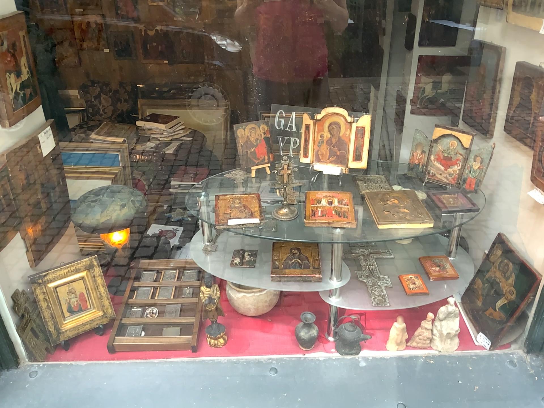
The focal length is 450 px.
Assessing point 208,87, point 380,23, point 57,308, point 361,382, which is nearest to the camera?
point 380,23

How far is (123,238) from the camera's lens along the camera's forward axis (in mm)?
1438

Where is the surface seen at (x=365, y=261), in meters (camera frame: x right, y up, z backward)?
(0.32, -0.19, -1.48)

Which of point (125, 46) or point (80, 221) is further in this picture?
point (80, 221)

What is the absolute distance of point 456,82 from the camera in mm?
931

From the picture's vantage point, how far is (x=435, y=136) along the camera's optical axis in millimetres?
1323

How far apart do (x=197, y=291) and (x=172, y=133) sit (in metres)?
0.73

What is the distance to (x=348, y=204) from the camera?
4.16ft

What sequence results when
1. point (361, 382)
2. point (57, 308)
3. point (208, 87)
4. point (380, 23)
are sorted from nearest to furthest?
point (380, 23)
point (208, 87)
point (361, 382)
point (57, 308)

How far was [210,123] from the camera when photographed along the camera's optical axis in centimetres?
97

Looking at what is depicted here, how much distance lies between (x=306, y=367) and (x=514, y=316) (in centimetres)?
61

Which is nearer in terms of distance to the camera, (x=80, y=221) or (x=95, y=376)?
(x=95, y=376)

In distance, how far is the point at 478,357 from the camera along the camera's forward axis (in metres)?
1.27

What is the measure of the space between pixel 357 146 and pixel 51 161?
0.92m

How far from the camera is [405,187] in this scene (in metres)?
1.17

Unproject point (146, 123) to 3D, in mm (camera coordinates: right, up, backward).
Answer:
(-257, 172, -962)

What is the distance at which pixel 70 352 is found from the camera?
1323mm

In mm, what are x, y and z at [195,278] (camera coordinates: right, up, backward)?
(-256, -264, -1613)

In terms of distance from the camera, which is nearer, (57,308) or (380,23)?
(380,23)

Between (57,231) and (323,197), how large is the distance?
870mm

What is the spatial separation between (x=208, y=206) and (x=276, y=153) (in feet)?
1.37

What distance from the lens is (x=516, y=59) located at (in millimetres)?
1293

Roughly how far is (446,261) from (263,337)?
62 centimetres
